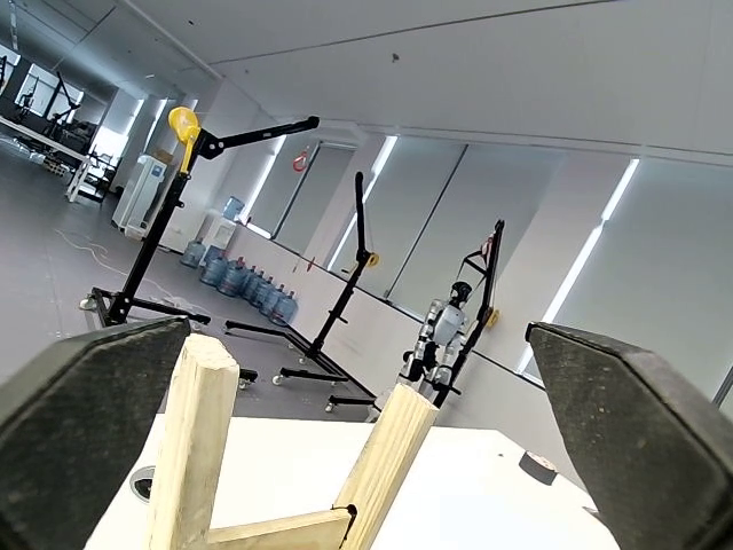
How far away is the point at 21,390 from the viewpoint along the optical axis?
0.166 ft

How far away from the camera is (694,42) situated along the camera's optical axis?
55.93 inches

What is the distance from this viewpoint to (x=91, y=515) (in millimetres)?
61

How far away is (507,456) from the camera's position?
1009 mm

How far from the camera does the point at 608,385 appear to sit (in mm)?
66

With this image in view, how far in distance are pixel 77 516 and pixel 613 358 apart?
98mm

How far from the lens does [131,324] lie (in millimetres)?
77

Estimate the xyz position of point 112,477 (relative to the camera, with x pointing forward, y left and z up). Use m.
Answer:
(0.068, 0.049, -0.034)

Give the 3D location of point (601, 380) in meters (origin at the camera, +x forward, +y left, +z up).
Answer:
(0.068, -0.046, -0.016)

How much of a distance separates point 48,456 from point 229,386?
0.071 m

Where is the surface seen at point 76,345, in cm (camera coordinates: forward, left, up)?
(6.2, 5.1, -0.8)

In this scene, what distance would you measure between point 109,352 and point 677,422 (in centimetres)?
9.7

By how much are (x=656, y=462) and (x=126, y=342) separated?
98mm

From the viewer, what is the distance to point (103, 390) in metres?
0.064

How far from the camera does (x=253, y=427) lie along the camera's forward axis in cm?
56.2

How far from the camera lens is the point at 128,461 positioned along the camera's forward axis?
0.240 feet
